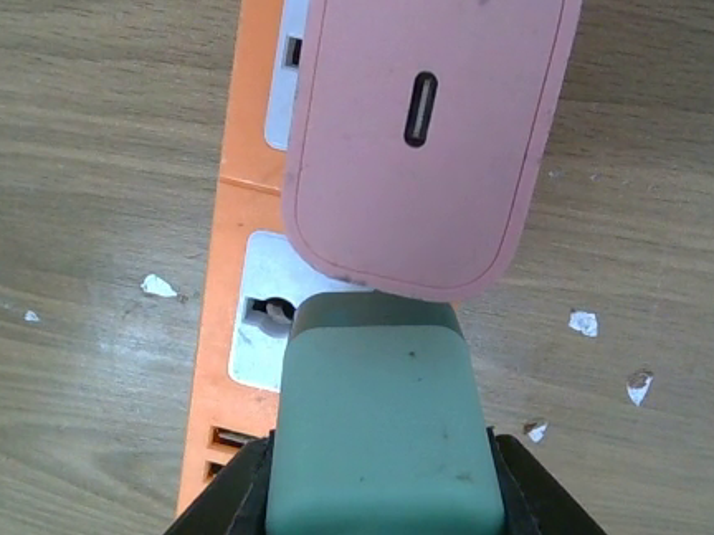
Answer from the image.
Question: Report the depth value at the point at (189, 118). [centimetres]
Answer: Maybe 15cm.

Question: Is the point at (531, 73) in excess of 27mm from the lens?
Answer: yes

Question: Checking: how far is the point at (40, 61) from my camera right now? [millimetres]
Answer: Somewhere near 149mm.

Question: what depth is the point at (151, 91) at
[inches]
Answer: 6in.

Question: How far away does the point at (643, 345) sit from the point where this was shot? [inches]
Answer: Depth: 6in.

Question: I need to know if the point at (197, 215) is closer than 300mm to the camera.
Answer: yes

